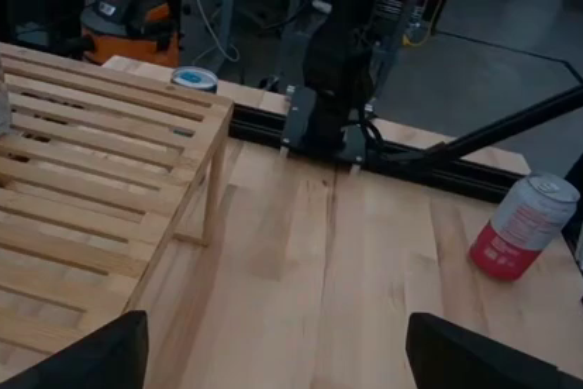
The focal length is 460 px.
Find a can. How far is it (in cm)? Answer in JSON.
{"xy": [537, 210], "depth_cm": 47.3}
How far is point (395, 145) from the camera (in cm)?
70.2
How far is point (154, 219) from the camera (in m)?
0.274
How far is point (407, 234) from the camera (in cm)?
58.3
